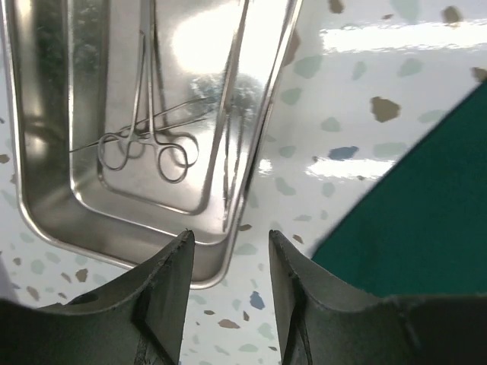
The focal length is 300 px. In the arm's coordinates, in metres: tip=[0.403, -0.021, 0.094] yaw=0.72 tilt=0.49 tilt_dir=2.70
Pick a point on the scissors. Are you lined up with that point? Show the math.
Scissors: at (146, 137)
Going straight down, the gripper lands at: (258, 176)
Offset right in the picture ≈ -0.086 m
Offset up in the picture ≈ 0.026 m
Picture right, in the arm's axes = (cos(yaw), sin(yaw)) = (cos(0.72), sin(0.72)) = (0.752, 0.659)
Picture up, in the arm's axes = (-sin(yaw), cos(yaw)) = (-0.659, 0.752)
Move = offset right * picture right + offset up * picture up = -0.086 * (0.752, 0.659) + 0.026 * (-0.659, 0.752) = (-0.082, -0.037) m
Target = tip + move = (0.403, -0.021) + (-0.082, -0.037) = (0.321, -0.058) m
Distance to move = sqrt((-0.082)^2 + (-0.037)^2) = 0.090 m
Lined up (within 0.02 m)? 0.090 >= 0.02, so no
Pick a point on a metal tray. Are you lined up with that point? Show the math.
Metal tray: at (71, 55)
Going straight down, the gripper lands at: (258, 176)
Offset right in the picture ≈ -0.136 m
Offset up in the picture ≈ 0.083 m
Picture right, in the arm's axes = (cos(yaw), sin(yaw)) = (cos(0.72), sin(0.72)) = (0.752, 0.659)
Picture up, in the arm's axes = (-sin(yaw), cos(yaw)) = (-0.659, 0.752)
Move = offset right * picture right + offset up * picture up = -0.136 * (0.752, 0.659) + 0.083 * (-0.659, 0.752) = (-0.157, -0.027) m
Target = tip + move = (0.403, -0.021) + (-0.157, -0.027) = (0.246, -0.048) m
Distance to move = sqrt((-0.157)^2 + (-0.027)^2) = 0.159 m
Lined up (within 0.02 m)? 0.159 >= 0.02, so no
